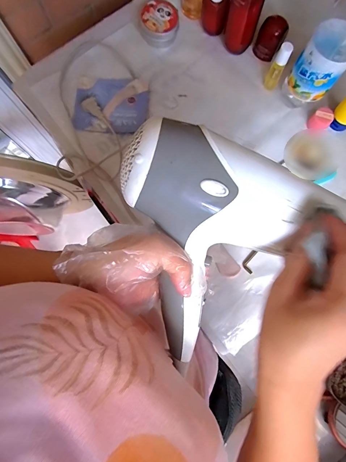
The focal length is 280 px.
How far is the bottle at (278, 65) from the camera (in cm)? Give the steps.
Endpoints: (289, 42), (266, 89)
True size ≈ 8.6 cm
Apparent size = √((289 − 266)² + (89 − 42)²) = 52 px
Distance = focal length × true size / apparent size = 280 × 8.6 / 52 = 46.3 cm
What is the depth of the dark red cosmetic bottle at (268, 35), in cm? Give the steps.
Endpoints: (281, 16), (259, 59)
True size ≈ 8.4 cm
Apparent size = √((281 − 259)² + (59 − 16)²) = 48 px
Distance = focal length × true size / apparent size = 280 × 8.4 / 48 = 49.0 cm
